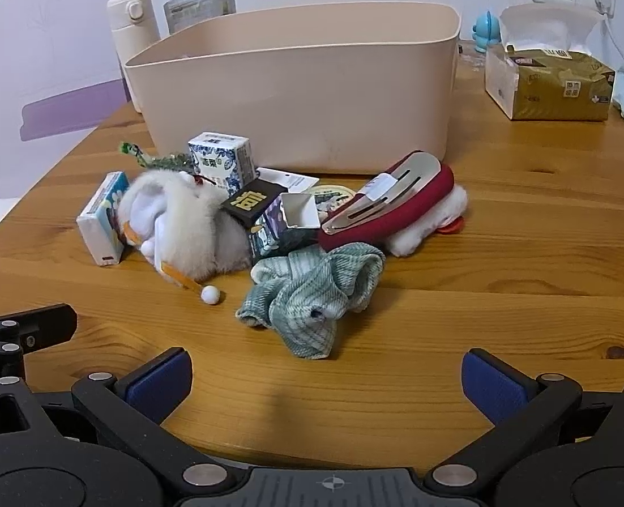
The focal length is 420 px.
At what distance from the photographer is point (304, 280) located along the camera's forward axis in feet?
0.673

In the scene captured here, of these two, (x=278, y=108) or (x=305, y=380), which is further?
(x=278, y=108)

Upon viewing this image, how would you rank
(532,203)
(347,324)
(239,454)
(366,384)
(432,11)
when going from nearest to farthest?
(239,454) < (366,384) < (347,324) < (532,203) < (432,11)

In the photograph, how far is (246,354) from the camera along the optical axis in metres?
0.236

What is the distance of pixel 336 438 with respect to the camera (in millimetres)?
191

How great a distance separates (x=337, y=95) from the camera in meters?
0.295

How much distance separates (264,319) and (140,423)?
0.529 ft

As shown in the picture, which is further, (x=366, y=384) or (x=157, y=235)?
(x=157, y=235)

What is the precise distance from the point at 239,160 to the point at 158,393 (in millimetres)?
218

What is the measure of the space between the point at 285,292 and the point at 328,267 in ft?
0.083

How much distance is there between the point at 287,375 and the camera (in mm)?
222

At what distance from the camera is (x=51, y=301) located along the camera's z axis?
0.292 metres

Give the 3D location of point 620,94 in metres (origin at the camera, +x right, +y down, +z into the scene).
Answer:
(0.416, -0.217, 0.432)

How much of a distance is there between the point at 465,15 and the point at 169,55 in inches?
21.36

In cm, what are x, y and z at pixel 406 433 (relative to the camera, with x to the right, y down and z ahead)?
(4.5, 8.7, 18.8)

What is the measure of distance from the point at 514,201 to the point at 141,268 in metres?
0.296

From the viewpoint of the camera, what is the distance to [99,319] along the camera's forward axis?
0.891ft

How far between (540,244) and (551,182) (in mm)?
90

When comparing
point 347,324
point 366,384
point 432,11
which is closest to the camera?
point 366,384

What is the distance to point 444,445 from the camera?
0.179m

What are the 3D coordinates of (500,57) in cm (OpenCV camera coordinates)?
(21.3, -22.5, 41.2)

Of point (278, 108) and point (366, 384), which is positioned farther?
point (278, 108)

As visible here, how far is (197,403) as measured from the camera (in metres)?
0.215
